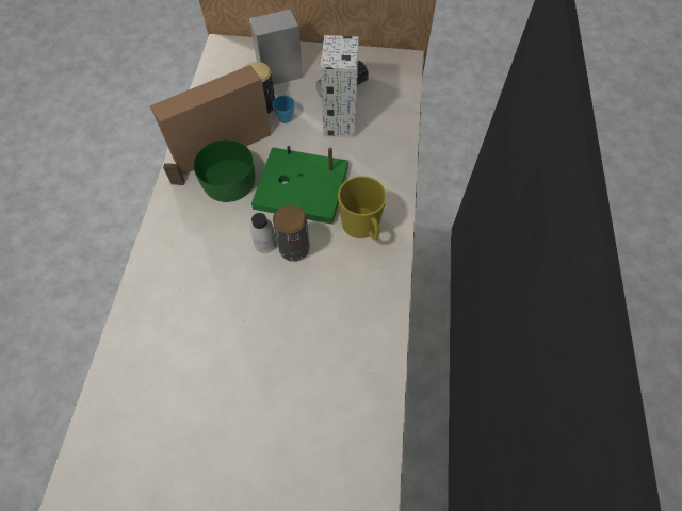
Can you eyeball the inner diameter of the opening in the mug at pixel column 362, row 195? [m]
roughly 0.092 meters
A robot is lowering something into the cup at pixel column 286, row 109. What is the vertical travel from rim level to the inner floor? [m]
roughly 0.045 meters
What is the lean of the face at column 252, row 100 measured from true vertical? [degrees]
roughly 0°
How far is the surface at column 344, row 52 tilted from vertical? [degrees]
roughly 90°
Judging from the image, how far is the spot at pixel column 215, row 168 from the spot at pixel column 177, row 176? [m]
roughly 0.092 meters
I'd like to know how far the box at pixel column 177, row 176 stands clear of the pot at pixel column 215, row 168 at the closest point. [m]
roughly 0.036 meters
